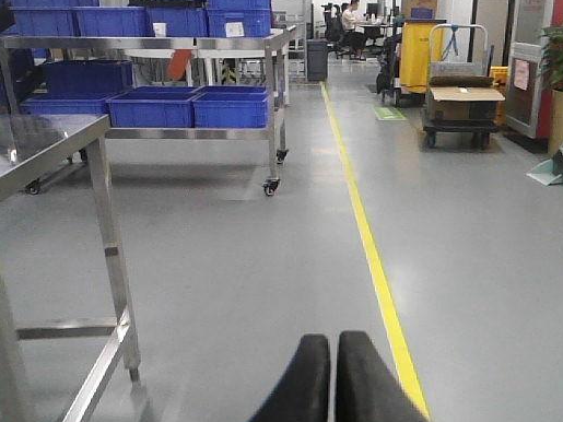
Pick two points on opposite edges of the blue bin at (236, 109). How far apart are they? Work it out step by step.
Physical span ≈ 41.9 cm
Endpoints: (195, 109), (267, 109)
Apparent span = 267 − 195 = 72 px
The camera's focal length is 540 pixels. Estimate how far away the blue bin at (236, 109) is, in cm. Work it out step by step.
Depth = focal length × physical span / apparent span = 540 × 41.9 / 72 = 314.2 cm
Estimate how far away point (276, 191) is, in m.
3.299
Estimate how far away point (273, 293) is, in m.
2.000
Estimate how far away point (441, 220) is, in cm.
282.8
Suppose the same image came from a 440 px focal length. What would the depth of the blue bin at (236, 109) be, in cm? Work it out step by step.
Depth = focal length × physical span / apparent span = 440 × 41.9 / 72 = 256.1 cm
